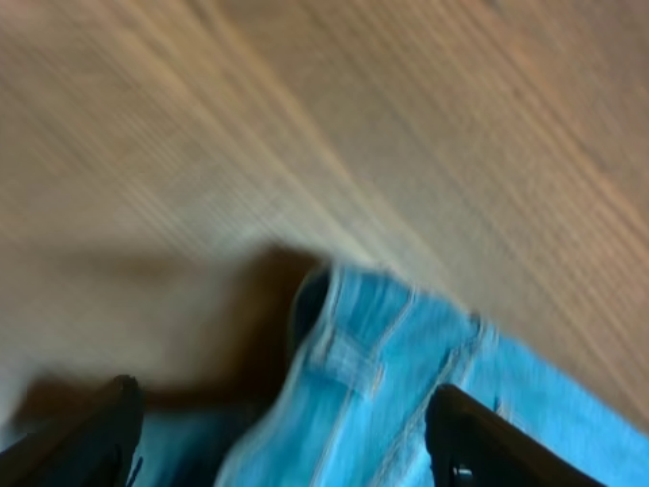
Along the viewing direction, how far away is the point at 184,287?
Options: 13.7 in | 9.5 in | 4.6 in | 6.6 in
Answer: 6.6 in
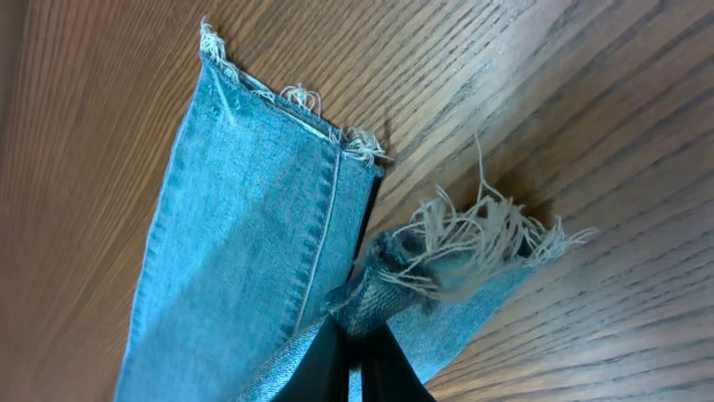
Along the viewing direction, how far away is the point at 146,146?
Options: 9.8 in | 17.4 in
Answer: 9.8 in
